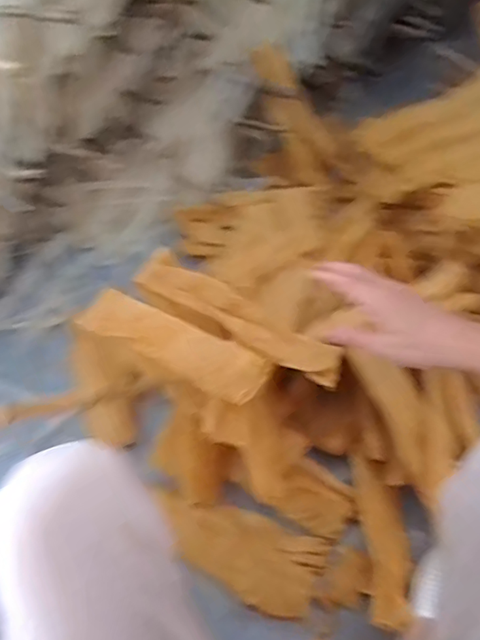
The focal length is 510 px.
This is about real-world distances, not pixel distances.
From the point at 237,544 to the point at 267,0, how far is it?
43.92 inches

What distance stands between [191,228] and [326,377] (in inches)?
21.18

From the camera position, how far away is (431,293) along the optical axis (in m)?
0.780

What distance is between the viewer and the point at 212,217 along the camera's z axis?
112.9 cm

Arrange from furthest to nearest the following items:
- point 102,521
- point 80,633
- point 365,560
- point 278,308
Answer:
point 278,308 → point 365,560 → point 102,521 → point 80,633

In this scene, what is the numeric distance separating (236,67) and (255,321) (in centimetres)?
71.1

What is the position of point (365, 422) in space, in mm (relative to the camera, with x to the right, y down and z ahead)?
(202, 165, 823)

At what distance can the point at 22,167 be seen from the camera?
0.971 metres

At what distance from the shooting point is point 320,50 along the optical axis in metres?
1.216

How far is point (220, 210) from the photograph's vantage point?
44.78 inches

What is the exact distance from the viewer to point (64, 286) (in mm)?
1035

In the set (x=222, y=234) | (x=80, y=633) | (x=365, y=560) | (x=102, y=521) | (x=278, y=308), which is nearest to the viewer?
(x=80, y=633)

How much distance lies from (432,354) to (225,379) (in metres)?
0.326

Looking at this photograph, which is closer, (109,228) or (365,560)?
(365,560)

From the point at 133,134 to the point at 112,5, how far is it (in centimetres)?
28.9

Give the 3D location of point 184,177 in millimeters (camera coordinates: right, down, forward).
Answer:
(-133, -342, 1228)

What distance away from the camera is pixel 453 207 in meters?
0.947

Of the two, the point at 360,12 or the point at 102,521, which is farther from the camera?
the point at 360,12

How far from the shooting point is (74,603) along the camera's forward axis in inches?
13.23

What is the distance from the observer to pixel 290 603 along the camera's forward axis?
2.259ft

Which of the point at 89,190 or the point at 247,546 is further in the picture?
the point at 89,190

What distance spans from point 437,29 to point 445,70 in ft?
0.872

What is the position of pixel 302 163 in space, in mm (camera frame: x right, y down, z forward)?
(153, -383, 1249)
